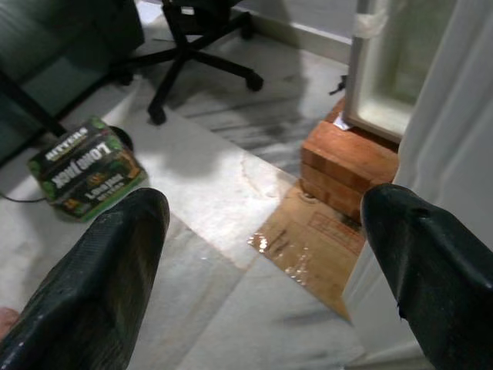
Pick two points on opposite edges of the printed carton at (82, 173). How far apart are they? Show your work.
Actual size ≈ 32.3 cm
Edges: (44, 198), (131, 142)
Size in pixels = √((131 − 44)² + (198 − 142)²) = 103 px
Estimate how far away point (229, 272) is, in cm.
78.9
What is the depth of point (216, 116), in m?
1.06
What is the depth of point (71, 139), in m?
0.88
